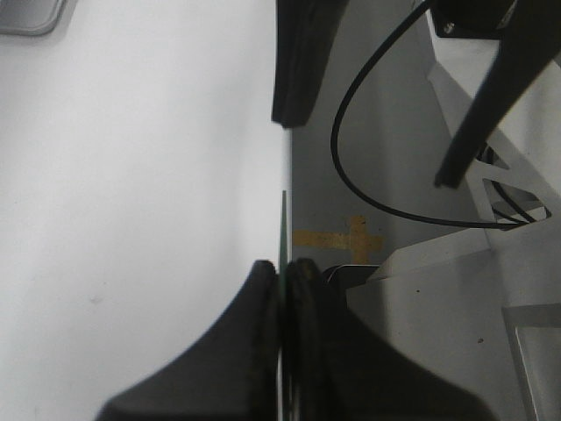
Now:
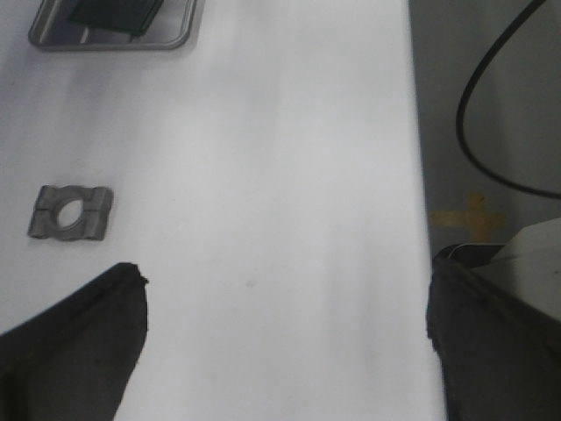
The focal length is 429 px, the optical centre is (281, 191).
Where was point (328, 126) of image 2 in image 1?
[201, 135]
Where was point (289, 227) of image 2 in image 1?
[149, 238]
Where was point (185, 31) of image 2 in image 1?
[51, 18]
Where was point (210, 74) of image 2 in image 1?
[76, 68]
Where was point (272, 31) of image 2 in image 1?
[151, 32]
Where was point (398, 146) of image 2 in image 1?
[269, 161]
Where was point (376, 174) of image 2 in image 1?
[246, 187]
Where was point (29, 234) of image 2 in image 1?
out of view
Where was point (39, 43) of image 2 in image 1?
out of view
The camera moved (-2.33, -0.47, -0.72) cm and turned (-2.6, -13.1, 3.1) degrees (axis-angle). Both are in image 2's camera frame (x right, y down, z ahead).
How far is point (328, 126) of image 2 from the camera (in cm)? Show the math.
In image 1: (201, 135)
Lens distortion: small
With the camera's turn undone = (201, 135) rotated by (2.6, 13.1, -3.1) degrees = (296, 118)
Shift in x = 296 - 328 = -32 px
Pixels from centre = 296 - 281 = 15 px
Depth = (focal length * move right - pixels from centre * move ahead) / shift = (429 * (-2.33) - 15 * (-0.72)) / (-32) = (-999.57 - (-10.8)) / (-32) = -988.77 / (-32) = 30.9 cm
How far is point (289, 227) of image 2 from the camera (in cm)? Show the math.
In image 1: (149, 238)
Lens distortion: small
With the camera's turn undone = (149, 238) rotated by (2.6, 13.1, -3.1) degrees = (253, 221)
Shift in x = 253 - 289 = -36 px
Pixels from centre = 253 - 281 = -28 px
Depth = (focal length * move right - pixels from centre * move ahead) / shift = (429 * (-2.33) - (-28) * (-0.72)) / (-36) = (-999.57 - 20.16) / (-36) = -1019.73 / (-36) = 28.3 cm
